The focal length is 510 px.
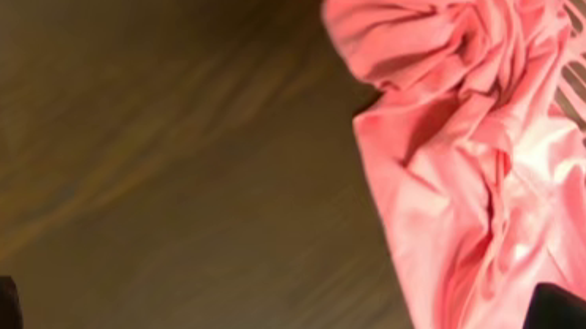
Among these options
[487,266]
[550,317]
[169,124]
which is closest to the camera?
[550,317]

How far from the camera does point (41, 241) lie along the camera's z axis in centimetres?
34.6

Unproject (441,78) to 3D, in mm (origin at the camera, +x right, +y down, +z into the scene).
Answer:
(98, -57, 339)

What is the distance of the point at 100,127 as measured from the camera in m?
0.361

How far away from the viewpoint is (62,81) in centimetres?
36.7

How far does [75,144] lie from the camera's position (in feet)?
1.176

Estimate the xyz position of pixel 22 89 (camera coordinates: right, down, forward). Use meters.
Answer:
(-0.199, -0.055, 0.366)

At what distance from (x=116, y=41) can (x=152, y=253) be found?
6.24 inches

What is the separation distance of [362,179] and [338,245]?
1.86 inches

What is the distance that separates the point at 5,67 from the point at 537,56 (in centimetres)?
37.5

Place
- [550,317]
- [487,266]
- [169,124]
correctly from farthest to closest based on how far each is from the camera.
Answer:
[169,124], [487,266], [550,317]

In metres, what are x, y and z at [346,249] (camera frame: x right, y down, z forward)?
(0.035, 0.055, 0.344)

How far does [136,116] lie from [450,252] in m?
0.234

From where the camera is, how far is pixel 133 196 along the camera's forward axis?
1.152ft

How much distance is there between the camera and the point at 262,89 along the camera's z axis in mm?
365

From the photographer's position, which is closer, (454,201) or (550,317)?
(550,317)

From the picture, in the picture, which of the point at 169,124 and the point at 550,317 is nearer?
the point at 550,317

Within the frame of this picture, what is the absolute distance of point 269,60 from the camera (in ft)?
1.211

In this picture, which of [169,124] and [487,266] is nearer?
[487,266]

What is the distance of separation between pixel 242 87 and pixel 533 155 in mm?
203

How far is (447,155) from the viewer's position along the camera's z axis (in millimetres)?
328

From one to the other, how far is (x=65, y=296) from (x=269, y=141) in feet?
0.560

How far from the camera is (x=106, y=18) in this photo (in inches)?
14.83
